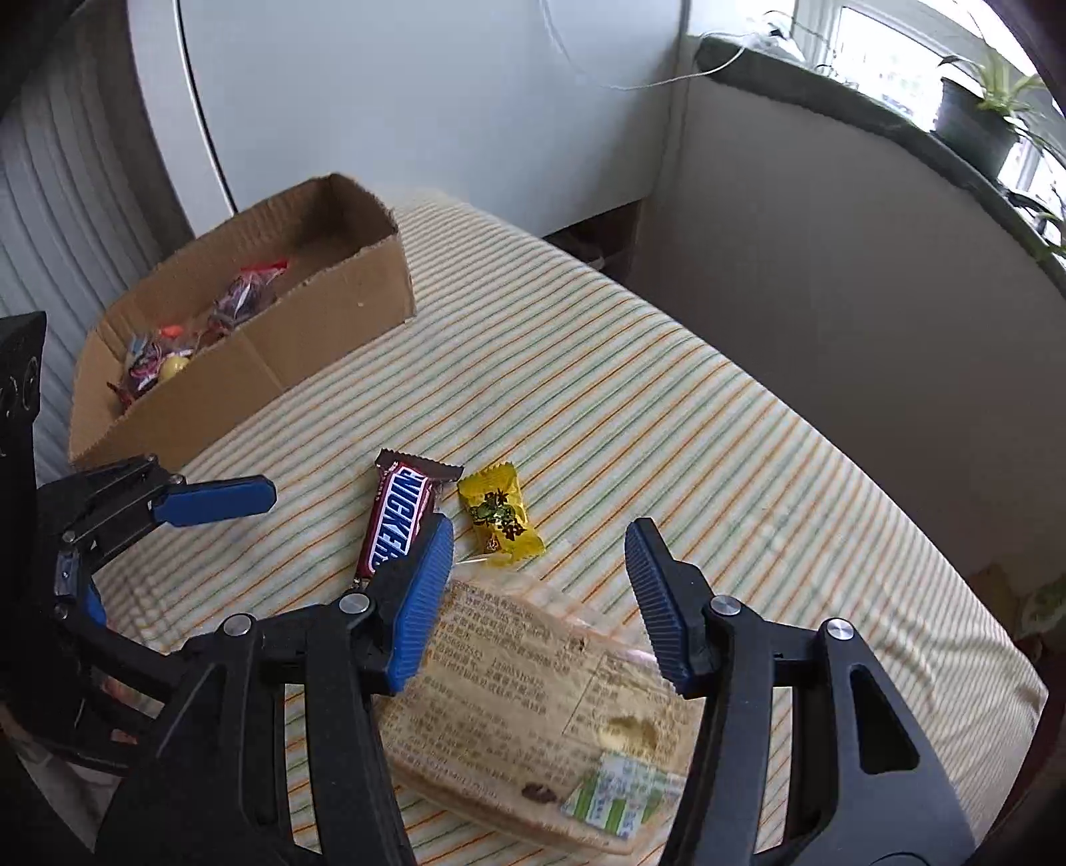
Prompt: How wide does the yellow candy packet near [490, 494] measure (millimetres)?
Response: 24 mm

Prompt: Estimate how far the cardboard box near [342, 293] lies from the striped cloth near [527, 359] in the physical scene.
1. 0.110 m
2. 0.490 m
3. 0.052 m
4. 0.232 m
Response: 1.

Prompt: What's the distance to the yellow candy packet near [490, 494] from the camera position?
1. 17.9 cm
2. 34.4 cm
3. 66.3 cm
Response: 1.

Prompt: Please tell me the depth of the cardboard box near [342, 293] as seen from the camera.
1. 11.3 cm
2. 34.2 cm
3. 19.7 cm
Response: 3.

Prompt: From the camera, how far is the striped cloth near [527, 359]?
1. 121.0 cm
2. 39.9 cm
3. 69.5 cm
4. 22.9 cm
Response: 4.

